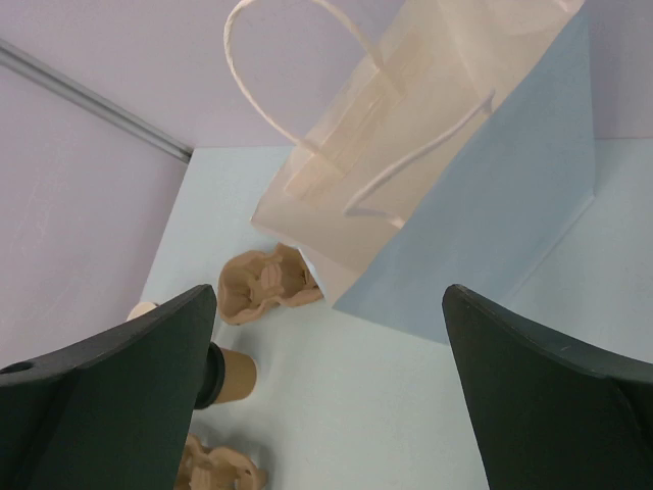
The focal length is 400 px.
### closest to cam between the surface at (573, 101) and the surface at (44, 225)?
The surface at (573, 101).

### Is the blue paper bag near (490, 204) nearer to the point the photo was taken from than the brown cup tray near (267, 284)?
Yes.

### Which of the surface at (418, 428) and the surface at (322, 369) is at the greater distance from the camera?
The surface at (322, 369).

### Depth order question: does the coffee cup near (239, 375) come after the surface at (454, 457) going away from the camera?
Yes.

